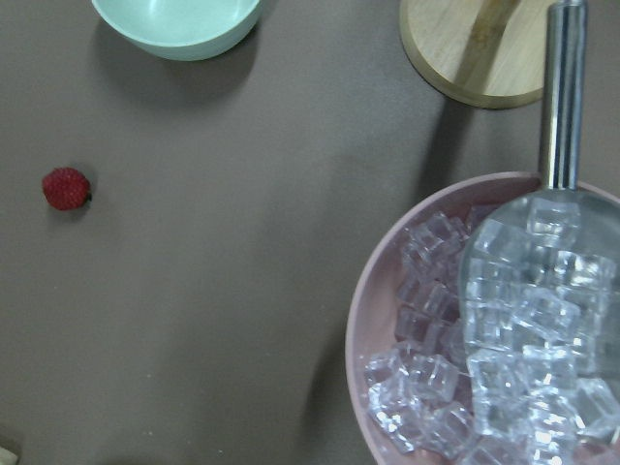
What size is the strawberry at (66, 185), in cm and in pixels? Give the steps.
Actual size ~ 3.2 cm
Edge pixels: (66, 167), (66, 210)
Size in the image = 210 - 167 = 43 px
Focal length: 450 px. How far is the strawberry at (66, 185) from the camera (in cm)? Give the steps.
Depth = focal length * actual size / size in the image = 450 * 3.2 / 43 = 33.5 cm
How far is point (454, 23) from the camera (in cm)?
36.2
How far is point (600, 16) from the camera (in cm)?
37.5
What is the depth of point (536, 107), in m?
0.36
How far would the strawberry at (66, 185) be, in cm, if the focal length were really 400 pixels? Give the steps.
Depth = focal length * actual size / size in the image = 400 * 3.2 / 43 = 29.8 cm
